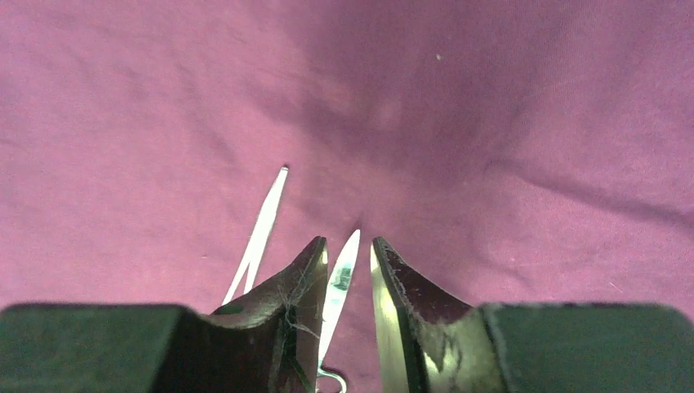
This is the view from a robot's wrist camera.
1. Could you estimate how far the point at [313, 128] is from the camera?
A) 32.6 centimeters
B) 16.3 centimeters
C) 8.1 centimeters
B
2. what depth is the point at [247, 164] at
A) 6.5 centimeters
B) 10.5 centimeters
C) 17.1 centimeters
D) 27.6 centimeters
C
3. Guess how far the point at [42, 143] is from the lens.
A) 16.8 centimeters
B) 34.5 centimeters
A
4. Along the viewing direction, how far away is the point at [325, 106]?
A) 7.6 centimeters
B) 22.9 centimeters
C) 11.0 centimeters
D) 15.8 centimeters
D
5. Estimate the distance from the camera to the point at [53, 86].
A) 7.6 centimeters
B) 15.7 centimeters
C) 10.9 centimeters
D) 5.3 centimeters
B
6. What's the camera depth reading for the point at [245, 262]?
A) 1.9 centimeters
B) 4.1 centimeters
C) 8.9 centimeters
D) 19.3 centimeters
D
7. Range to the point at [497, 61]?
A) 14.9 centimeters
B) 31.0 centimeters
A
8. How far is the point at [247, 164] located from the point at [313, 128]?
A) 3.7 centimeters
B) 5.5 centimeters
A
